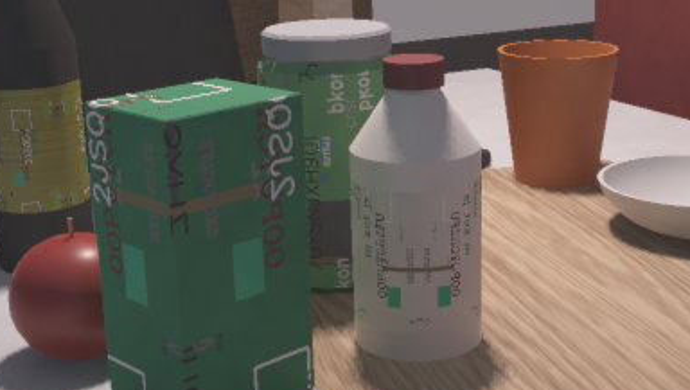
what depth is the bottle at 415,220 at
Options: 1237 millimetres | 1840 millimetres | 558 millimetres | 831 millimetres

558 millimetres

ok so point 191,17 and point 322,311, which one is further away from the camera in this shot
Options: point 322,311 | point 191,17

point 191,17

How far is point 300,47 from where the picture was taken?
Options: 208 millimetres | 633 millimetres | 119 millimetres | 362 millimetres

633 millimetres

Of point 433,189 and point 35,189, which sits deeper in the scene?
Options: point 433,189 | point 35,189

point 35,189

Determine whether point 74,263 is positioned at a distance of less than 450 millimetres from the camera.
Options: No | Yes

No

Tell me the distance from the viewpoint to point 83,4.
Options: 346 millimetres | 860 millimetres | 546 millimetres | 220 millimetres

860 millimetres

Based on this photo, what's the distance between the bottle at 415,220 and point 300,47?
Options: 131 millimetres | 67 millimetres

131 millimetres

